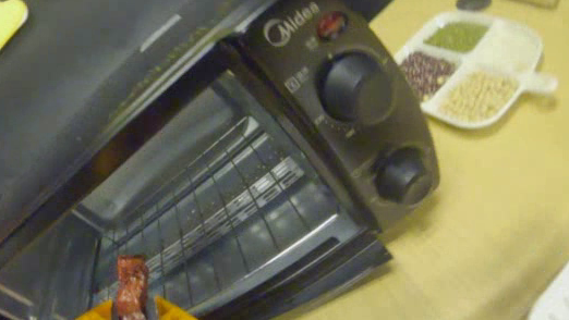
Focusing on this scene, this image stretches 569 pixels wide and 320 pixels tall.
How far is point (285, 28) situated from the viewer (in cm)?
13.8

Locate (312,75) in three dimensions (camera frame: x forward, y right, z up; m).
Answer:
(0.153, 0.014, 0.042)

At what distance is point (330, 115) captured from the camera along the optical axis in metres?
0.17

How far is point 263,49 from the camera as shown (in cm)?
13.9

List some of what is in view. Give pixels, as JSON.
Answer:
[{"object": "toaster oven", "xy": [257, 170]}, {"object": "wire rack", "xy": [219, 202]}]

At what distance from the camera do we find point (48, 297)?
0.22 m

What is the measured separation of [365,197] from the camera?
20.5cm

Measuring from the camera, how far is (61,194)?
13.9 centimetres

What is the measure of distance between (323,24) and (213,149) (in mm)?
268

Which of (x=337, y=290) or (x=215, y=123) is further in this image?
(x=215, y=123)

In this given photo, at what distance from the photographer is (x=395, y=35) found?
42.1 cm

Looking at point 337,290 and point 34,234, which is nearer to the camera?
point 34,234

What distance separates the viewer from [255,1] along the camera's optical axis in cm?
13.7

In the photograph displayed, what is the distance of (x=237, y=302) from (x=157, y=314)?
0.12 metres

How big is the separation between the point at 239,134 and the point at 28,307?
0.29m

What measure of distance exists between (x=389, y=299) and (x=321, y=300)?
0.05 m

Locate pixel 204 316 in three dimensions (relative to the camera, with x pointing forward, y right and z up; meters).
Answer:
(0.229, -0.049, -0.131)

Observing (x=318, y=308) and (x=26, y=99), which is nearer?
(x=318, y=308)
